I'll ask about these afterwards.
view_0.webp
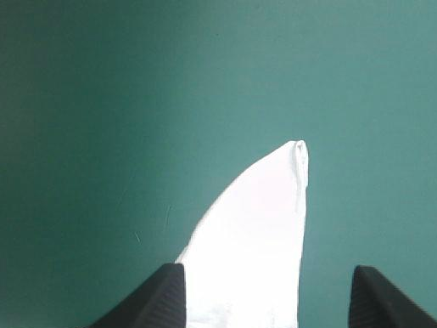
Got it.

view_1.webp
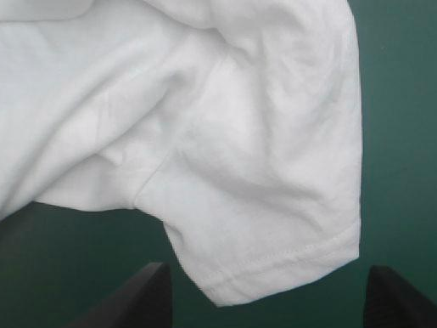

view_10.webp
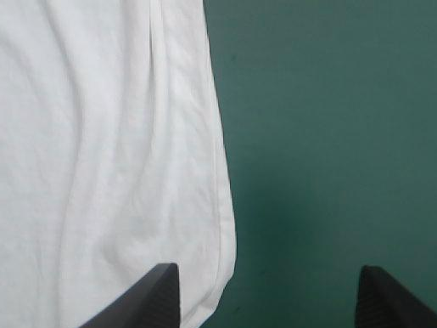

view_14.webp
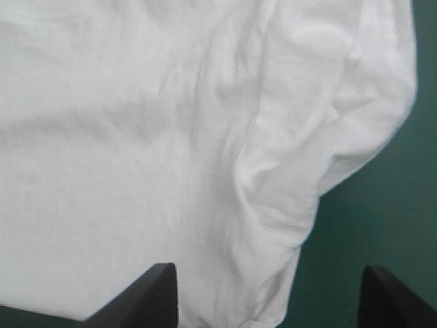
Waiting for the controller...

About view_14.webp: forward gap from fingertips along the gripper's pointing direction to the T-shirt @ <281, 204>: 4.8 inches
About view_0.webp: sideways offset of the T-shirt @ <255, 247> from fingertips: left 0.3 inches
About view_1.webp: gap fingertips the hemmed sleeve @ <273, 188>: 3.4 inches
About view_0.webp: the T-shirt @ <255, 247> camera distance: 13.9 inches
